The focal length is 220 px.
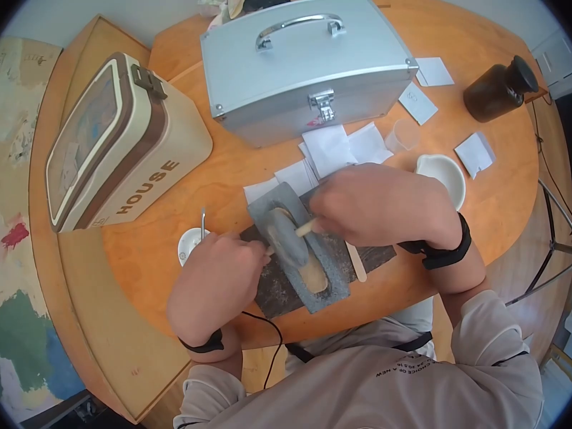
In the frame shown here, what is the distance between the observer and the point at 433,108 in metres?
0.30

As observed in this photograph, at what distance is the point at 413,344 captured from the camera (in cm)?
34.1

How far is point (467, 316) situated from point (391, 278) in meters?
0.16

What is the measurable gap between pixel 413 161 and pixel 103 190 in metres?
0.47

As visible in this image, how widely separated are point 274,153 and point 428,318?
0.51m

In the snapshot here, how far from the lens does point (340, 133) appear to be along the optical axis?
32.1cm

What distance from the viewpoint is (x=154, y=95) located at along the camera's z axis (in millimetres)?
207

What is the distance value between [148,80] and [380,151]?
13.64 inches

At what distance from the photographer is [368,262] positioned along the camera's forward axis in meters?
0.30

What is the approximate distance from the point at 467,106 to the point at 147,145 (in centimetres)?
55.2

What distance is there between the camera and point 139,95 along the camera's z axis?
18.1 centimetres

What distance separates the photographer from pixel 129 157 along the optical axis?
214 mm

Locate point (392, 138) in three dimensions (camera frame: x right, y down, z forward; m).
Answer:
(0.173, -0.125, 0.313)

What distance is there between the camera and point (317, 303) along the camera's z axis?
0.27 metres

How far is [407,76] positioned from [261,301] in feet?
1.23

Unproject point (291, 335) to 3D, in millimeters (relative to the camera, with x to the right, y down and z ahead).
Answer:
(11, 230, 374)

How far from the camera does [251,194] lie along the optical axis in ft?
1.16

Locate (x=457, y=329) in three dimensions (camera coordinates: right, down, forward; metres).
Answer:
(0.216, 0.142, 0.183)
